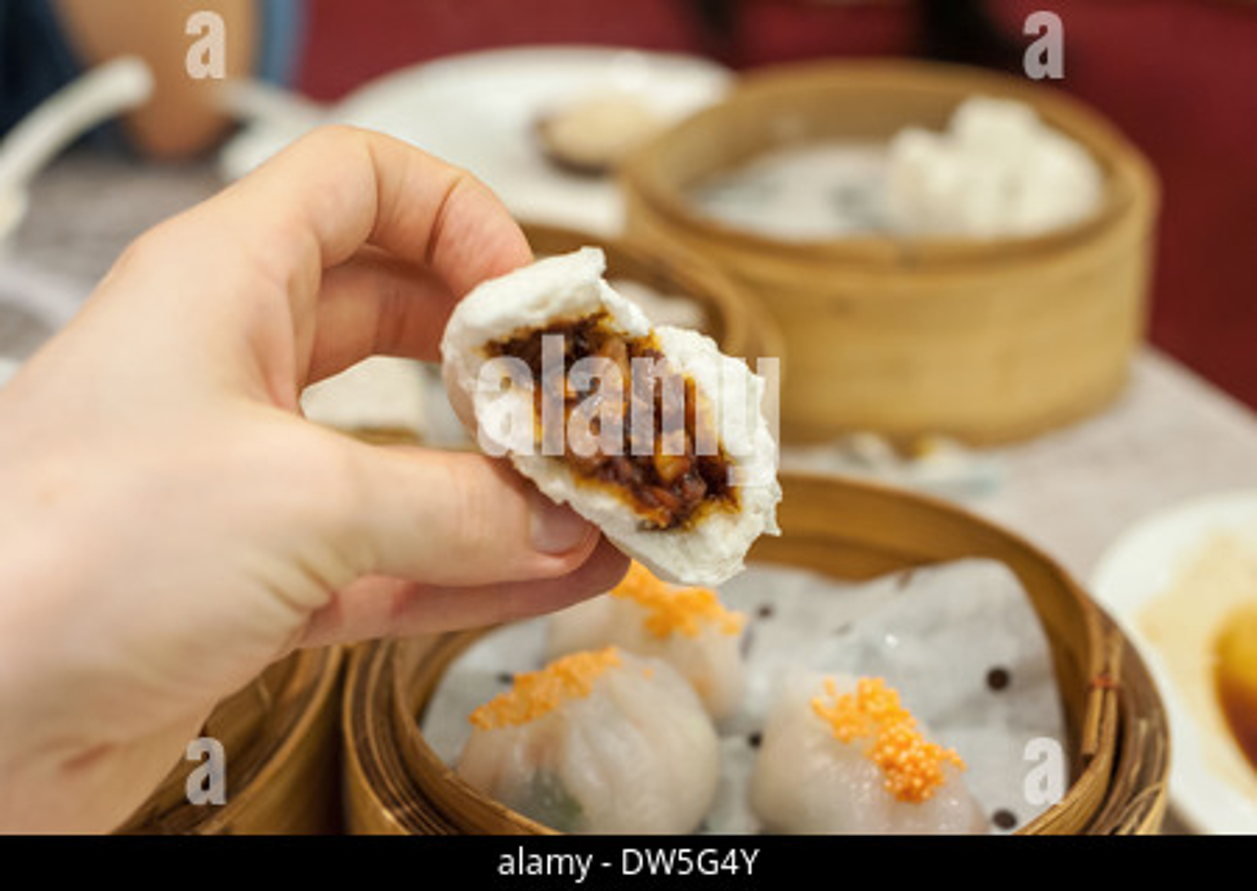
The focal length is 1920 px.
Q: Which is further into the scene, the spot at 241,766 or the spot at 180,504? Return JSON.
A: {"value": "spot at 241,766"}
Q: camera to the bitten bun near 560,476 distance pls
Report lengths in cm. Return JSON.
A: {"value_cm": 31.3}
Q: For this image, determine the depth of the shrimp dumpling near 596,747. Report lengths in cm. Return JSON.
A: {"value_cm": 38.2}
